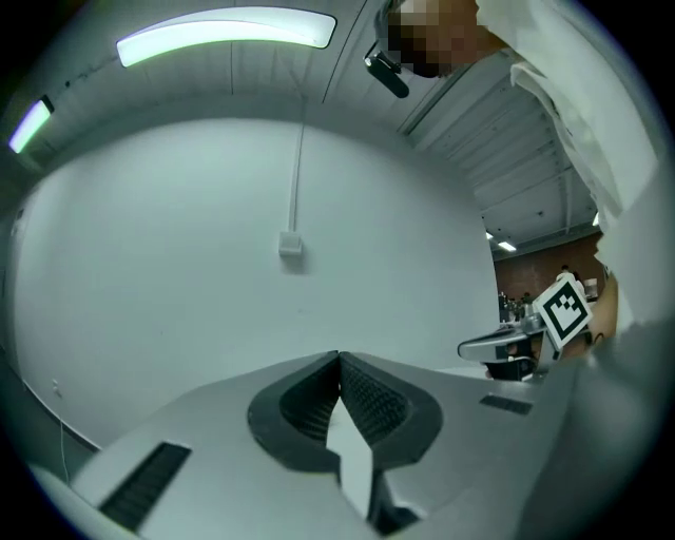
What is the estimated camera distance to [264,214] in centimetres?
64.4

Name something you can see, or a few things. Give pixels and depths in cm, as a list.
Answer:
- plain grey wall (211, 264): 54.2 cm

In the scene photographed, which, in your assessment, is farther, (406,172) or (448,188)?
(448,188)

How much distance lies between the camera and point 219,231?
0.572 meters

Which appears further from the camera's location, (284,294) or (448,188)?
(448,188)

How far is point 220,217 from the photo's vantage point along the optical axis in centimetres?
58.1

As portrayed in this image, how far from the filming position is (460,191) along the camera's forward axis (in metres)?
1.302

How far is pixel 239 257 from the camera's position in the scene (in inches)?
22.97

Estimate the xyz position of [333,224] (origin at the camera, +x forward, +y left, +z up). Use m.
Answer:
(0.743, 0.013, 0.238)

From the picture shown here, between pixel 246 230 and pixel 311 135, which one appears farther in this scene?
pixel 311 135

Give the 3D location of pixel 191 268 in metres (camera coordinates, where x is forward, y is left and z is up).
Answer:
(0.512, 0.586, 0.021)

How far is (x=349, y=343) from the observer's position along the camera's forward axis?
0.660 m

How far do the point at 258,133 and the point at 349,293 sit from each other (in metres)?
1.062

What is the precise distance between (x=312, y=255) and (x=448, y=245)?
39.41 inches

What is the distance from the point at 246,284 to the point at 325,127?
1138 millimetres

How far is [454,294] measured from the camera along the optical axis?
3.102ft

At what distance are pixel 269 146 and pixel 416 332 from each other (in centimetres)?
131.9

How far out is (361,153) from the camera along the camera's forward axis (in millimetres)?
915
